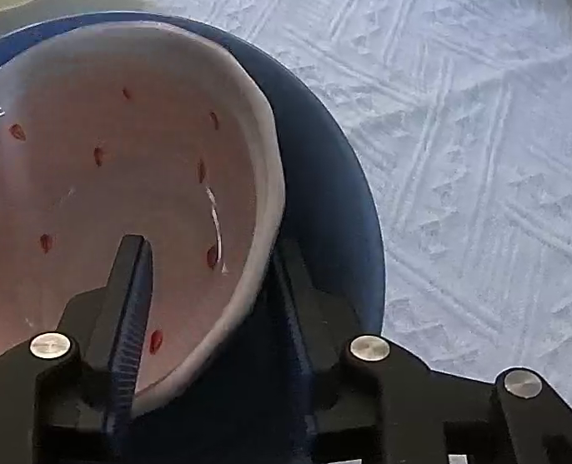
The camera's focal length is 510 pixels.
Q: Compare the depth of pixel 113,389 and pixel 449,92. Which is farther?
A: pixel 449,92
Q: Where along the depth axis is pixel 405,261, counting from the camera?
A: 19.2 cm
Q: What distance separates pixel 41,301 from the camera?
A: 15.5 cm
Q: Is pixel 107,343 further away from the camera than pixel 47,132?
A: no
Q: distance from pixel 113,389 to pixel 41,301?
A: 9.5 cm
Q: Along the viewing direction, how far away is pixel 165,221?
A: 15.1 cm
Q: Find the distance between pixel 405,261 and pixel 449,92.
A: 8.4 cm
